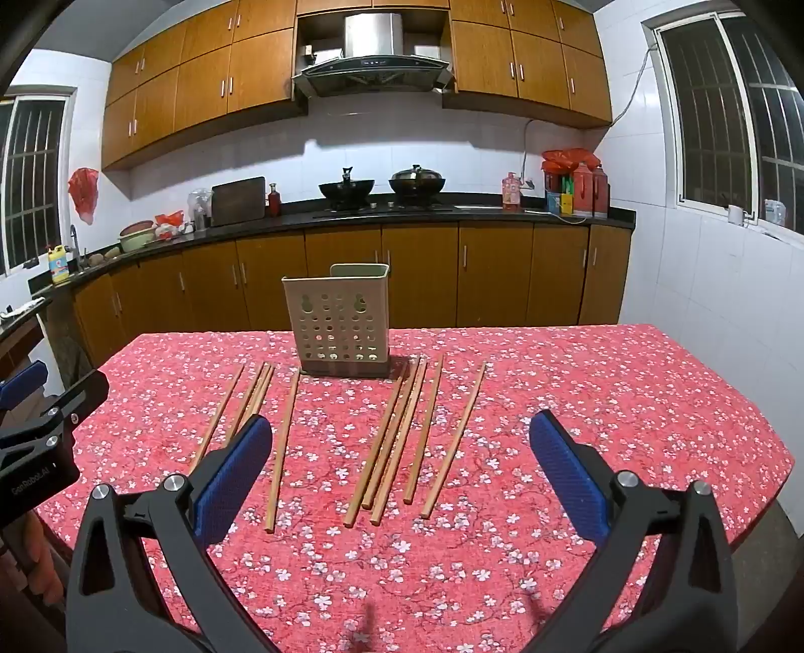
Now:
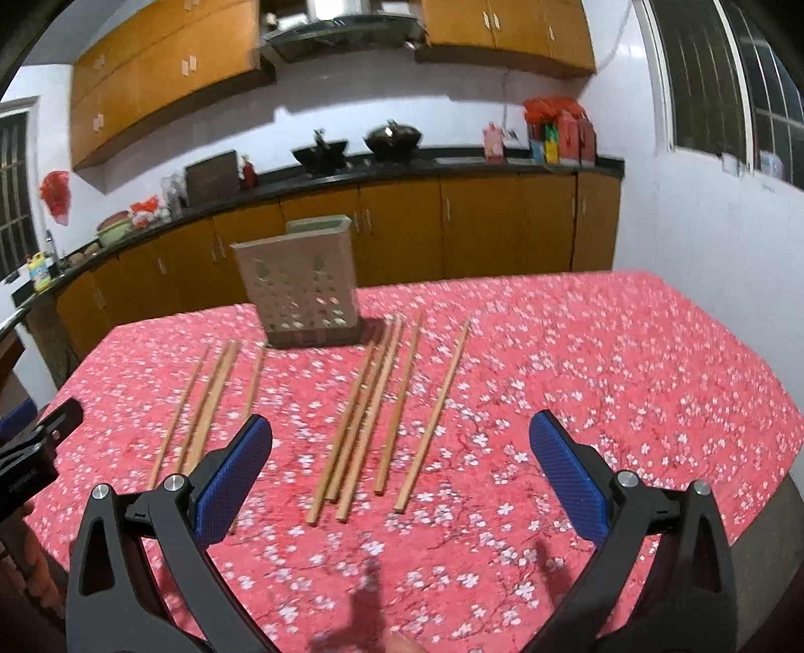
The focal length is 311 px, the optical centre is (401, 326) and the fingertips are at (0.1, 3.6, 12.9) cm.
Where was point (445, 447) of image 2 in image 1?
[463, 467]
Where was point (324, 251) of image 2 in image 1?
[366, 293]
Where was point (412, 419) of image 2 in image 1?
[435, 444]
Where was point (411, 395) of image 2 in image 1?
[435, 424]
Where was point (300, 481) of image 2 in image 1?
[336, 490]
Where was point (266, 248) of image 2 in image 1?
[313, 285]
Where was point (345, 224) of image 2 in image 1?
[385, 270]
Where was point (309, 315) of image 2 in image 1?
[345, 349]
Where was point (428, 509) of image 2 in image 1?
[449, 516]
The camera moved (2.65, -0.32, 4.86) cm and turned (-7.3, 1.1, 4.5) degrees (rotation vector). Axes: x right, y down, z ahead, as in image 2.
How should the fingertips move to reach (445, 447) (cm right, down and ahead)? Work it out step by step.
In image 1: (463, 467)
Lens distortion: too large to triangulate
Depth ~ 23.2 cm
Right of the camera ~ 3.5 cm
Down from the camera ~ 9.6 cm
Offset = (right, down, depth) - fingertips = (3.5, 9.6, 23.2) - (0.1, 3.6, 12.9) = (3.4, 6.0, 10.3) cm
Would the fingertips close on that exact spot? no
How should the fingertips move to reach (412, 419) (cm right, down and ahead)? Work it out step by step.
In image 1: (435, 444)
Lens distortion: too large to triangulate
Depth ~ 26.1 cm
Right of the camera ~ 0.9 cm
Down from the camera ~ 8.1 cm
Offset = (right, down, depth) - fingertips = (0.9, 8.1, 26.1) - (0.1, 3.6, 12.9) = (0.8, 4.5, 13.2) cm
Would the fingertips close on that exact spot? no
